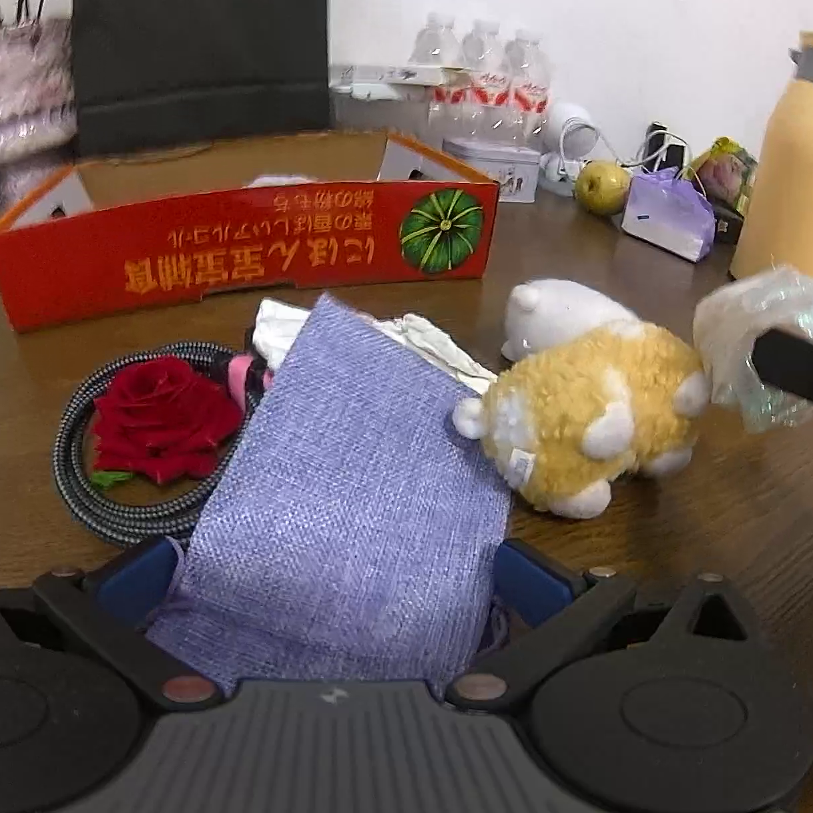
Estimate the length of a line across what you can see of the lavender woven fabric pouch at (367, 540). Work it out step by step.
True size ≈ 9.0 cm
Edge pixels: (229, 467), (488, 605)
Size in pixels = √((488 − 229)² + (605 − 467)²) = 293 px
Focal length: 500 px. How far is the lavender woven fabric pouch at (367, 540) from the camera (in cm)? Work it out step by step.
Distance from the camera = focal length × true size ÷ size in pixels = 500 × 9.0 ÷ 293 = 15.4 cm
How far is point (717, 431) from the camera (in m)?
0.21
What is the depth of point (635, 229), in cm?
44.7
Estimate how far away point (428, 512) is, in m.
0.15
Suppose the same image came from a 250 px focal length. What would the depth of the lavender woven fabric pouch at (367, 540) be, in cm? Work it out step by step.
Distance from the camera = focal length × true size ÷ size in pixels = 250 × 9.0 ÷ 293 = 7.7 cm
